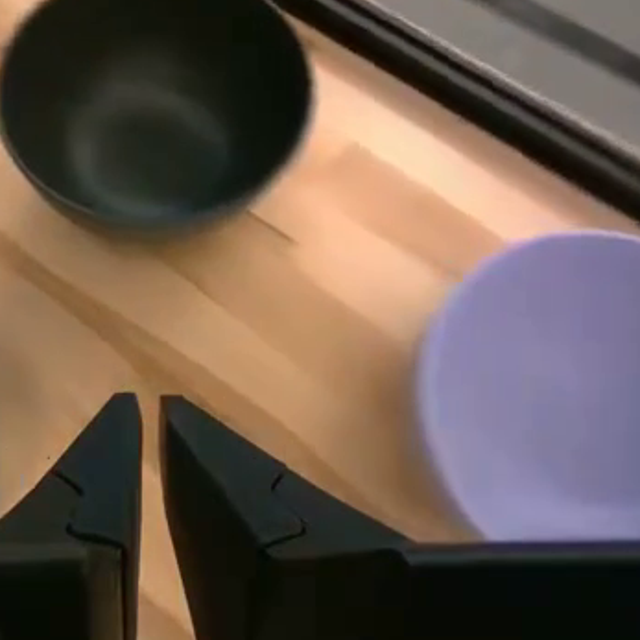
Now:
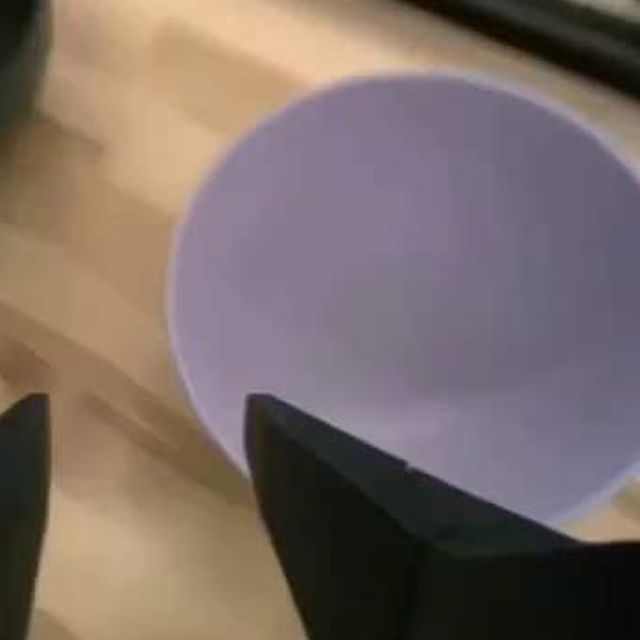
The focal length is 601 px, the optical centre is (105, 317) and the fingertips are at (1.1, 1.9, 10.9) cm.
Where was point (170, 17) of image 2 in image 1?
[353, 140]
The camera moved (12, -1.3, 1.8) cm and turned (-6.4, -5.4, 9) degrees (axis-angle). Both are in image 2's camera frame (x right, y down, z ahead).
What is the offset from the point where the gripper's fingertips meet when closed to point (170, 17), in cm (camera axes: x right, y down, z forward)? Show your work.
Same point in image 1: (353, 140)
Lens distortion: small
With the camera's turn undone = (353, 140) rotated by (6.4, 5.4, -9) degrees = (395, 9)
Shift in x = 395 - 170 = 225 px
Pixels from centre = 395 - 105 = 290 px
Depth = (focal length × move right - pixels from centre × move ahead) / shift = (601 × 12 - 290 × 1.8) / 225 = (7212 - 522) / 225 = 6690 / 225 = 29.7 cm
Right of the camera ≈ 3.2 cm
Down from the camera ≈ -15.0 cm
From the fingertips = (right, down, depth) - fingertips = (3.2, -15.0, 29.7) - (1.1, 1.9, 10.9) = (2.1, -16.9, 18.8) cm
Would the fingertips close on that exact spot? no
